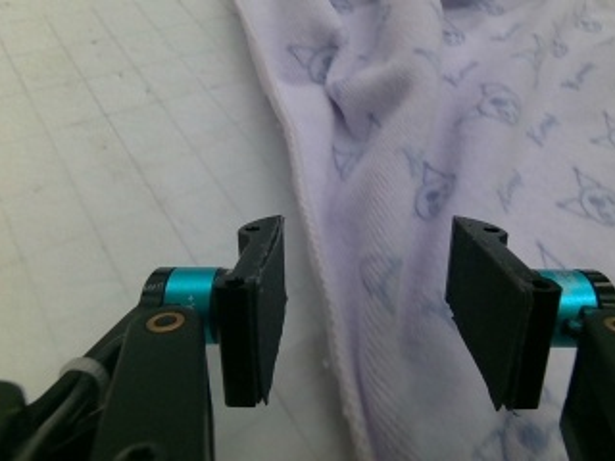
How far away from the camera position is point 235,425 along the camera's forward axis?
10.1 cm

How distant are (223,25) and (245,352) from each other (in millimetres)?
180

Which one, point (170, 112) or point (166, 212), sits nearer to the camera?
point (166, 212)

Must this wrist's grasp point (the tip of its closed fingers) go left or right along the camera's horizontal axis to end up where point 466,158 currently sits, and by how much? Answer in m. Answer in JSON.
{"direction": "right", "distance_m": 0.036}

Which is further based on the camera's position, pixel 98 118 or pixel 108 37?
pixel 108 37

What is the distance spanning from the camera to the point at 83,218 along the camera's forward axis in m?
0.130

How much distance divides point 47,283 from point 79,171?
0.041 m

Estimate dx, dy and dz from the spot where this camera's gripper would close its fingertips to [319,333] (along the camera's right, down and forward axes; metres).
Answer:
(-0.011, 0.022, 0.005)

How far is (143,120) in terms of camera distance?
0.518ft

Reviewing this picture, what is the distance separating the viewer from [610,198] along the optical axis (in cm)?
14.1

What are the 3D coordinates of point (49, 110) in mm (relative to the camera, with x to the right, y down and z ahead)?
(-93, -43, 154)

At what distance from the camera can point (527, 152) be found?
14.8 cm

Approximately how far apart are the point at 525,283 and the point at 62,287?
11.4cm

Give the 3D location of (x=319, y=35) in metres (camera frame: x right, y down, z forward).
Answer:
(0.005, -0.075, 0.161)

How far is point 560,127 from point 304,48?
107 millimetres

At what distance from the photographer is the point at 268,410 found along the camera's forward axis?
104 mm

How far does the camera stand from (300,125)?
125 mm

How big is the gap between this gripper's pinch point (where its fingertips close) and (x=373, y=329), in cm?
3.0

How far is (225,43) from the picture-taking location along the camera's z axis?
0.636 feet

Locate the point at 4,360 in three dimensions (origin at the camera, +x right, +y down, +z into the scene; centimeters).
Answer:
(-7.3, 3.1, 10.4)

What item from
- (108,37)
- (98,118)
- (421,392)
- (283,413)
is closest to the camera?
(421,392)

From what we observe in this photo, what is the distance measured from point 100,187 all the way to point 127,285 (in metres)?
0.038

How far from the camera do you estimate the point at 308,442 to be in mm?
101

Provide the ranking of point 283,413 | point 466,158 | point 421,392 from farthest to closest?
point 466,158 > point 283,413 > point 421,392

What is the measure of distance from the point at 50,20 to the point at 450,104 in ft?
0.572

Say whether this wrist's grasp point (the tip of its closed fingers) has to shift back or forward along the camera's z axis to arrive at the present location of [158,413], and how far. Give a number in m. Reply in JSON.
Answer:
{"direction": "back", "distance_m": 0.061}

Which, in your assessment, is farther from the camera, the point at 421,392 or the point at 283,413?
the point at 283,413
